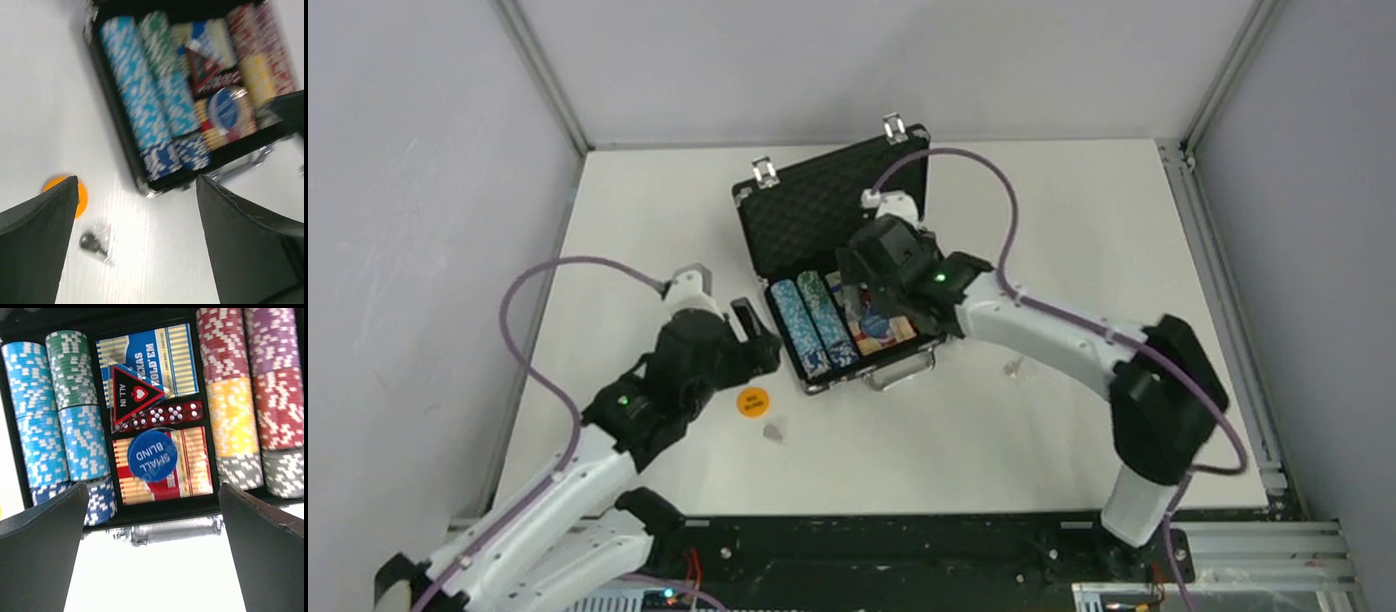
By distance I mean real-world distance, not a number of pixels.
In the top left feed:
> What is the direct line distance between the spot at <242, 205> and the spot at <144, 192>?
approximately 0.178 m
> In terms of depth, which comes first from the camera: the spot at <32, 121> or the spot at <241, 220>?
the spot at <241, 220>
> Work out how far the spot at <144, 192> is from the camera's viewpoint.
approximately 0.270 m
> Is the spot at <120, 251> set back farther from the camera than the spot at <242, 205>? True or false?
true
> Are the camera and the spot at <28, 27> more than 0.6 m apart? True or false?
false
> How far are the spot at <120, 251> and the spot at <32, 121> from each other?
approximately 0.172 m
